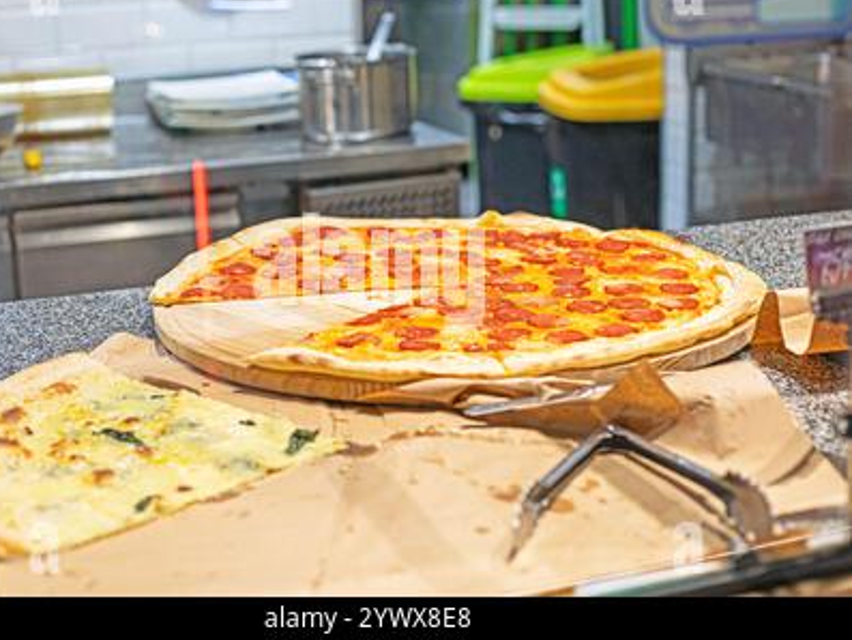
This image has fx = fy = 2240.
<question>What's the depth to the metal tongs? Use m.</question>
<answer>1.42</answer>
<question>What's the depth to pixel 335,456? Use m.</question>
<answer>1.49</answer>
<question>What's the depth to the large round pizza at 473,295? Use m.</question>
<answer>1.83</answer>
